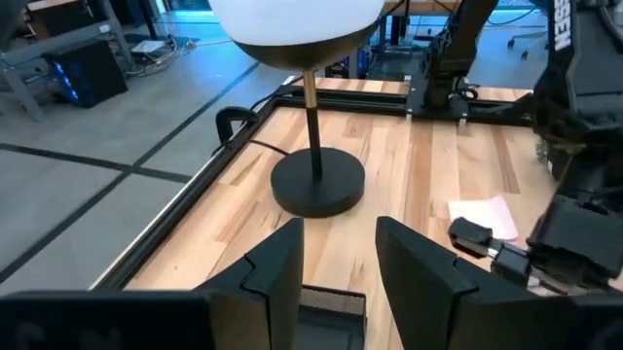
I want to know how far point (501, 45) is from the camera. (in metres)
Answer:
3.47
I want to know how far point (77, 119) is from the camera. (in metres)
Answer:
2.62
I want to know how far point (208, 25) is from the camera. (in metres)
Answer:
4.42
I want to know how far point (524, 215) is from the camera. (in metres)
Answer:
0.45
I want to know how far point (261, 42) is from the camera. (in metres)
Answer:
0.31
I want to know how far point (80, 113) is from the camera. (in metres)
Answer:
2.71
